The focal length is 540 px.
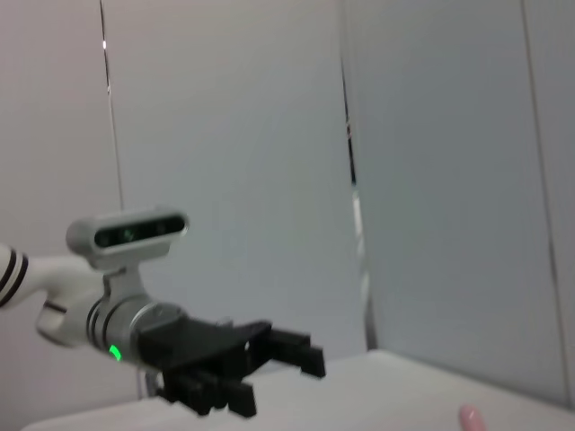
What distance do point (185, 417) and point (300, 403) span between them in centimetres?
15.4

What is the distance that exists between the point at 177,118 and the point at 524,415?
646 mm

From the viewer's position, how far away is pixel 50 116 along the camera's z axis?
2.657 feet

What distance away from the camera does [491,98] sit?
72.7 cm

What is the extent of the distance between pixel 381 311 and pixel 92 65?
2.096ft

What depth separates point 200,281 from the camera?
87.9 cm

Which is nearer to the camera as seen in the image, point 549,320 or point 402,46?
point 549,320

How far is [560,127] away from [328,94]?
0.447m

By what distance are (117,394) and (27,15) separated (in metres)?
0.580

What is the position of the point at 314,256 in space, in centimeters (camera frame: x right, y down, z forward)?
(3.8, 7.0, 95.9)

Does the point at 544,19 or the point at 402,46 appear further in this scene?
the point at 402,46

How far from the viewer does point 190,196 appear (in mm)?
879

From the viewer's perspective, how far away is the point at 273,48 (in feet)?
3.135

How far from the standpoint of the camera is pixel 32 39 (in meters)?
0.810

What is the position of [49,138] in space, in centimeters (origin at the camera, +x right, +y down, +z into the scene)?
(-35.8, -11.5, 80.7)

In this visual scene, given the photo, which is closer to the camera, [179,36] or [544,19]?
[544,19]

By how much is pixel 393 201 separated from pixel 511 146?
26.5 centimetres

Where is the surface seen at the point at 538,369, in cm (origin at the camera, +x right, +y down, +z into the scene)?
(31.2, 19.5, 69.9)

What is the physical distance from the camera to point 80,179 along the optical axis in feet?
2.686

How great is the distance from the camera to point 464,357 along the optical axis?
816 mm

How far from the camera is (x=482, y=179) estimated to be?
750 mm
